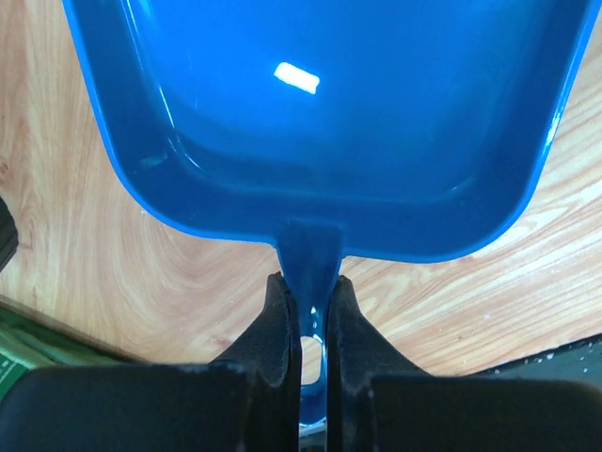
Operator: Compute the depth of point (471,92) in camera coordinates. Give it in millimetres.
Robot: Roughly 113 mm from the viewpoint.
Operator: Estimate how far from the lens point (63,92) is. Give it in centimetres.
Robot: About 16.3 cm from the camera.
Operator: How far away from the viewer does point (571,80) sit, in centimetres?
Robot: Close to 8.9 cm.
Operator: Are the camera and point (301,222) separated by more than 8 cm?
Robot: Yes.
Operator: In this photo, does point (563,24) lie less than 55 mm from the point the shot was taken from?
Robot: No.
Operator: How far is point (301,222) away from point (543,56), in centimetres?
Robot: Around 7.8 cm.
